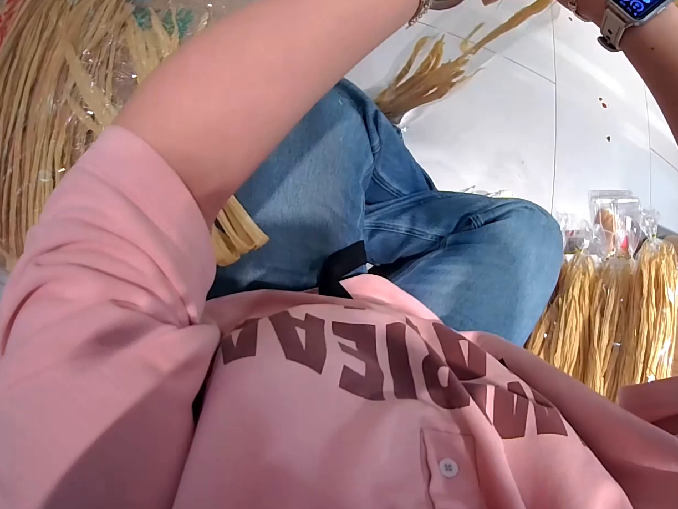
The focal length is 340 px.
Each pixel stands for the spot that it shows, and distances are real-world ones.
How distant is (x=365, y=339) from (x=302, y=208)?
20.8cm

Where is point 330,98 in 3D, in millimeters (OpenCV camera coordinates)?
(-17, -194, 401)

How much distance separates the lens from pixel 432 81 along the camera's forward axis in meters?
0.422

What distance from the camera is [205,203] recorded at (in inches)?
6.07

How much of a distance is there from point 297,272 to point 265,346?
0.222 m

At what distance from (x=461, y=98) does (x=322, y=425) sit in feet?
2.459

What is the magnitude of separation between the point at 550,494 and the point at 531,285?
0.369 m

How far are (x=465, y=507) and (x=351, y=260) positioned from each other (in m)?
0.330

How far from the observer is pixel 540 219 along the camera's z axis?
466 millimetres

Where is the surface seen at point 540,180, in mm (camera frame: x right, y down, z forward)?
(507, -196, 752)

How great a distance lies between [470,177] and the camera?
714mm

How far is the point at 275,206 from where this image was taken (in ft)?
1.237

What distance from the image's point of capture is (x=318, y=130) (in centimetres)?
39.0

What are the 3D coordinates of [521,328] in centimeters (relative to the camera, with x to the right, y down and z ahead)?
(25.7, 10.8, 43.0)

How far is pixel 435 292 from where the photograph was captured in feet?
1.453

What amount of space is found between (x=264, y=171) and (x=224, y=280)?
132 mm

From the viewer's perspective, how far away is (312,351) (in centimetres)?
17.4

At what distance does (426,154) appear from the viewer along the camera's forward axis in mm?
692
